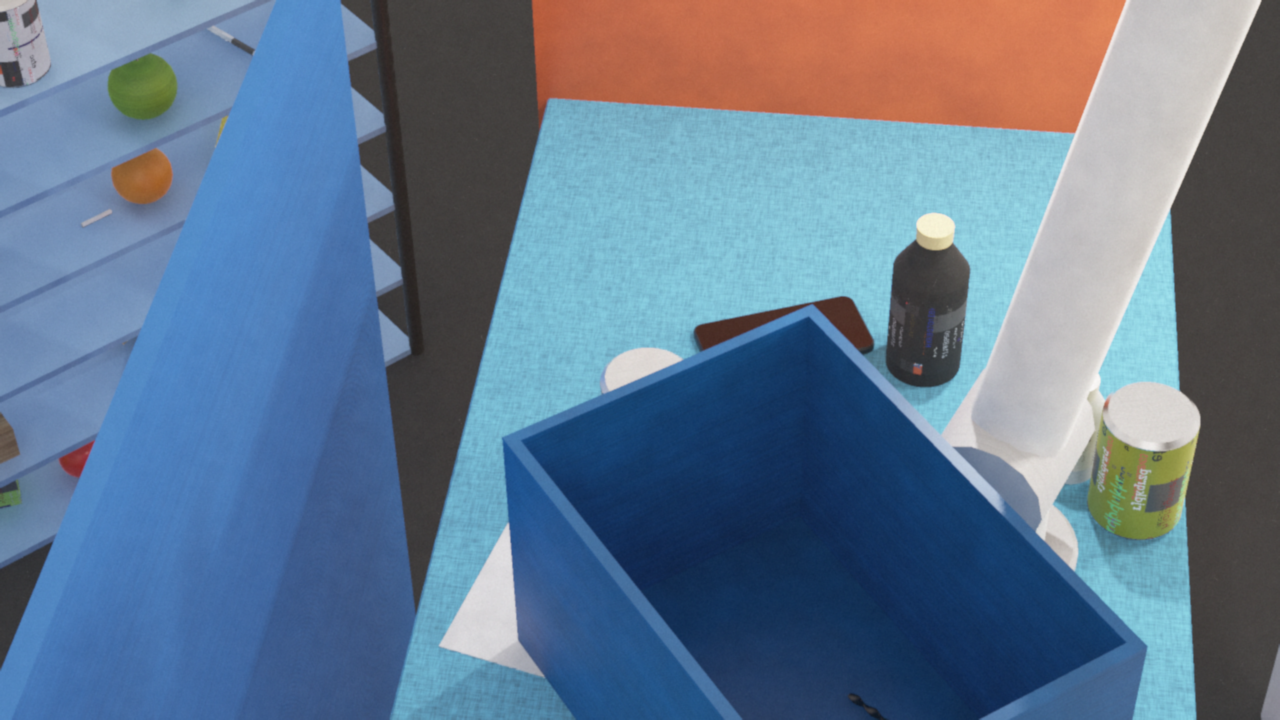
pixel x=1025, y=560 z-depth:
1.58 m
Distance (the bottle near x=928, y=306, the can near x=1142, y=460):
0.23 m
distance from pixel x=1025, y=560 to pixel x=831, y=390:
0.23 m
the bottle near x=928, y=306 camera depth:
1.93 m
